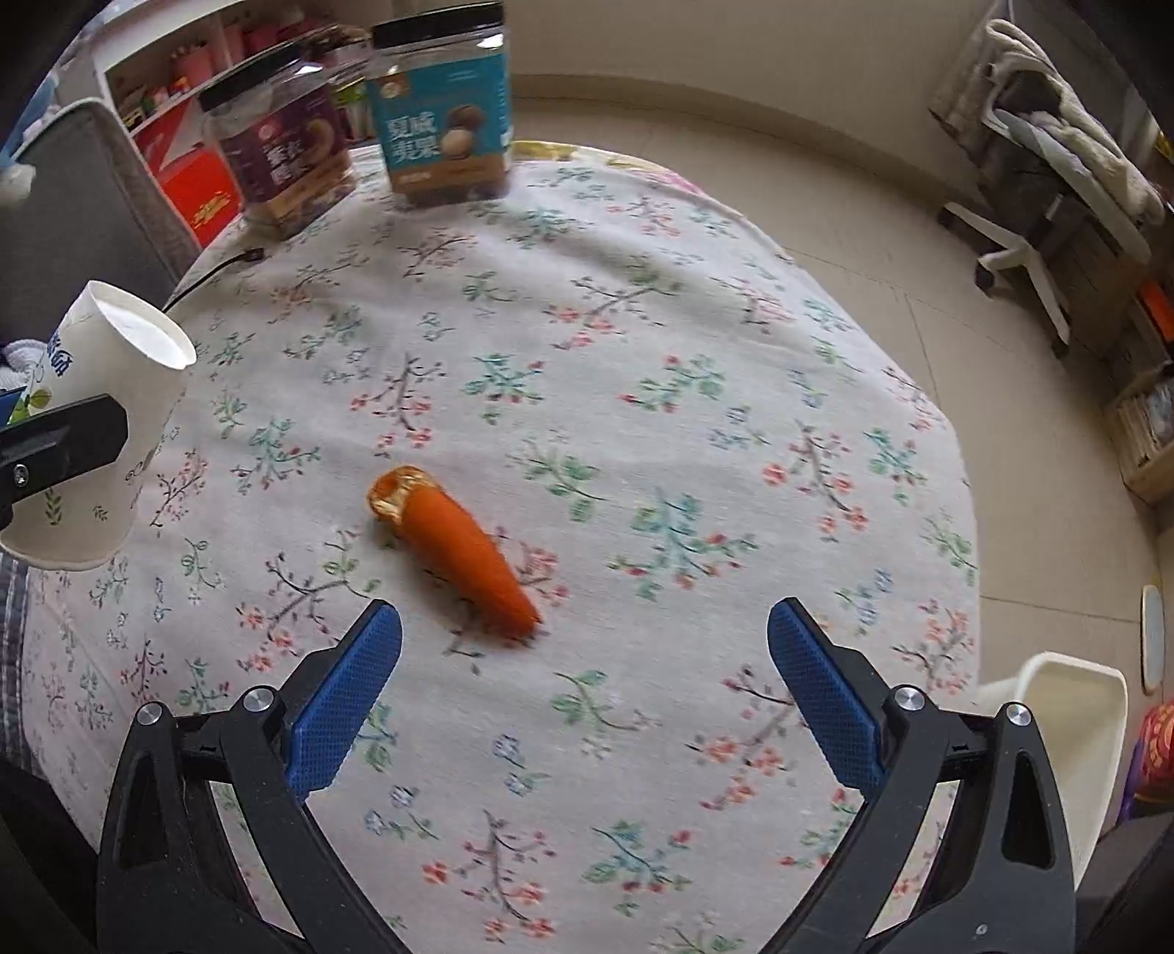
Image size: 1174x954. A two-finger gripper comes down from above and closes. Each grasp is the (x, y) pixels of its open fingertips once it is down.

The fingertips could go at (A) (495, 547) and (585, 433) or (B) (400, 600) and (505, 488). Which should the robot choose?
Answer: B

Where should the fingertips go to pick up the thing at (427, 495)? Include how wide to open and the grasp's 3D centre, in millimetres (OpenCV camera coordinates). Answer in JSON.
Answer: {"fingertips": [[415, 590], [494, 501]], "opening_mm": 47, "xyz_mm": [-51, 25, 167]}

